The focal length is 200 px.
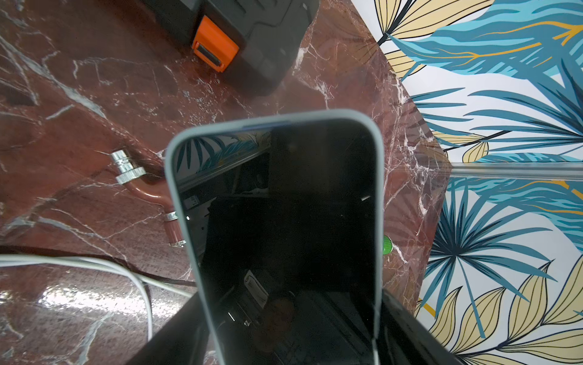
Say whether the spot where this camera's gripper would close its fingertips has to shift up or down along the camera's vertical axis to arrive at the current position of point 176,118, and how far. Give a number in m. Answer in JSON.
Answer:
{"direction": "up", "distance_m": 0.117}

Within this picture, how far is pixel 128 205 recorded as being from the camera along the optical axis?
0.21 meters

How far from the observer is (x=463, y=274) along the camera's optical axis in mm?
609

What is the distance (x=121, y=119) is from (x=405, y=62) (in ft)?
1.74

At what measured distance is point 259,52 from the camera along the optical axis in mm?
199

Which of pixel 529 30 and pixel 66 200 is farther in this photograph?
pixel 529 30

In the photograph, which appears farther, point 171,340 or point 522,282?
point 522,282

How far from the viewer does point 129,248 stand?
213 mm

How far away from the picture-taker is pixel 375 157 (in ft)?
0.22

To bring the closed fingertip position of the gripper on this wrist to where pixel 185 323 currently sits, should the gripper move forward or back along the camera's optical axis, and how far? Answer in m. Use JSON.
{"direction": "back", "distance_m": 0.024}

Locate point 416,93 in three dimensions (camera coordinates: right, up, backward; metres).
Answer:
(0.319, 0.209, -0.518)

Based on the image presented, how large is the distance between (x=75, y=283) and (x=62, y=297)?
13 millimetres

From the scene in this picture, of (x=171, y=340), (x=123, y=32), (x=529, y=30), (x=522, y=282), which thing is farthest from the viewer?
(x=522, y=282)

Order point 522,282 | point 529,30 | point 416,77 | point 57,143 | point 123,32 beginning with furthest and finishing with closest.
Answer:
point 522,282 > point 416,77 > point 529,30 > point 123,32 > point 57,143

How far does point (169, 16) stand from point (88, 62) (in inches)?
3.37

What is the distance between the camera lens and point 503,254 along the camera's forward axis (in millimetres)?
565

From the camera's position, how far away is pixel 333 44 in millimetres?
353

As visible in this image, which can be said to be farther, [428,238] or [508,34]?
[428,238]

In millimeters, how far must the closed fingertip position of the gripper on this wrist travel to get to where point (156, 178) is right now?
200

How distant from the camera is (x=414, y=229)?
1.857ft

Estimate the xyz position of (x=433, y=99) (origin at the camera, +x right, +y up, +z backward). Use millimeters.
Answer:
(359, 195, -516)

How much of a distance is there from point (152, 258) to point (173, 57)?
0.21 meters

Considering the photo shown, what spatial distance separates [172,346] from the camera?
63 millimetres

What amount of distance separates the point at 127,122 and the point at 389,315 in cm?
26.1

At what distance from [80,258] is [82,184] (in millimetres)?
65

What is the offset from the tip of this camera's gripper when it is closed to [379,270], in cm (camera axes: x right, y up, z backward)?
(3.3, 2.0, 2.0)

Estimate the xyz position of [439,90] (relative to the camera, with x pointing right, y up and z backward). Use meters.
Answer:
(0.355, 0.203, -0.488)
